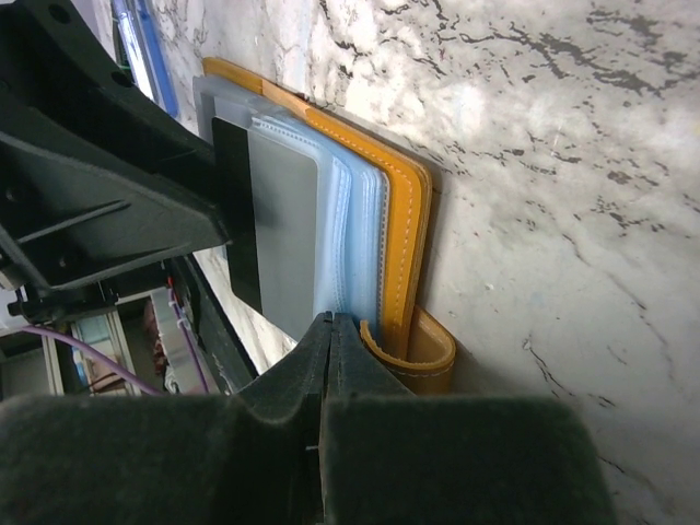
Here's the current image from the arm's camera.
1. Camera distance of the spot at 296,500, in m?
0.064 m
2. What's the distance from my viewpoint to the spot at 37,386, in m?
2.311 m
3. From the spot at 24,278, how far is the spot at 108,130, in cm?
6.8 cm
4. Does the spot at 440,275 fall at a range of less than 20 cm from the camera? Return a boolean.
True
